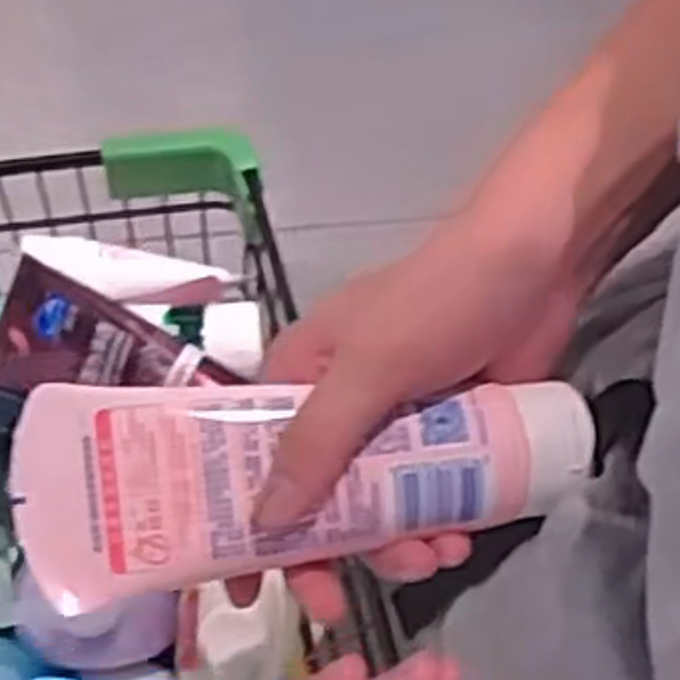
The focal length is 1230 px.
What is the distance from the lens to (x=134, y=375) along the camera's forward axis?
24.93 inches

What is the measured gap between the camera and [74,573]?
0.356 metres

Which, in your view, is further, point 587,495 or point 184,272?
point 184,272

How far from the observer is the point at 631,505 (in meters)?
0.364

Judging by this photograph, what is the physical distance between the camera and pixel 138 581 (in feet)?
1.174

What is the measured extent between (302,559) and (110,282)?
0.355 metres

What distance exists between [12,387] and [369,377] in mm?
331

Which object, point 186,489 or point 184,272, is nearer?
point 186,489

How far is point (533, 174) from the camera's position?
0.391m

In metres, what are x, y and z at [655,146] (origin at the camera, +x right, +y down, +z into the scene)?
(0.095, -0.058, 0.392)

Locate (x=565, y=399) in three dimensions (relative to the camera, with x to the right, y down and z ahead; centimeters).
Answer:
(7.1, 1.9, 39.5)

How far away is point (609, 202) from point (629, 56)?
0.143ft

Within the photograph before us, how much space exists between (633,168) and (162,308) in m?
0.335

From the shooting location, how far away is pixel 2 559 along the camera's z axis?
667 millimetres

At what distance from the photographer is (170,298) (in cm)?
68.6

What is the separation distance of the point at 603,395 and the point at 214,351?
0.304m

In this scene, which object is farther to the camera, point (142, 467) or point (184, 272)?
point (184, 272)

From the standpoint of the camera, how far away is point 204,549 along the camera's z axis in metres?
0.362

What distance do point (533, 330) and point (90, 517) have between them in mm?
148

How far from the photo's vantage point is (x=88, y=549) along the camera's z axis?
35.8cm

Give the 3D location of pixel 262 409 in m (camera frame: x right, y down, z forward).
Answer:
(-0.024, 0.021, 0.377)
